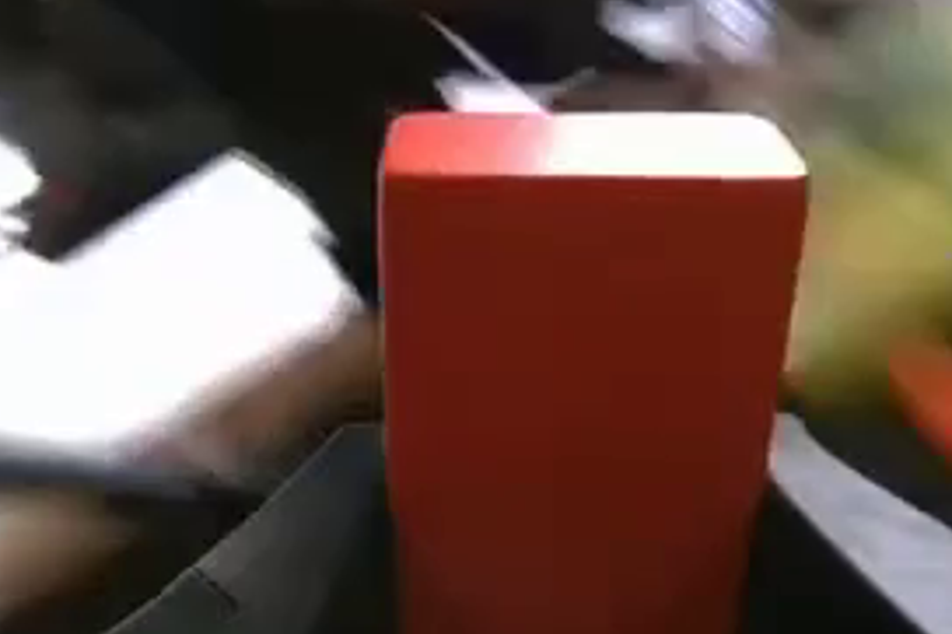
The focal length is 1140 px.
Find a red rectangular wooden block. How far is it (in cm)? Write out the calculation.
Pixel: (589, 446)
Edge pixels: (390, 453), (768, 453)
Size in pixels = 768 - 390 = 378 px
Real size ≈ 3.0 cm
Depth = focal length × real size / size in pixels = 1140 × 3.0 / 378 = 9.0 cm
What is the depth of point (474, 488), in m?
0.090
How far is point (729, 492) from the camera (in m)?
0.090
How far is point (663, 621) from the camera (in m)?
0.096
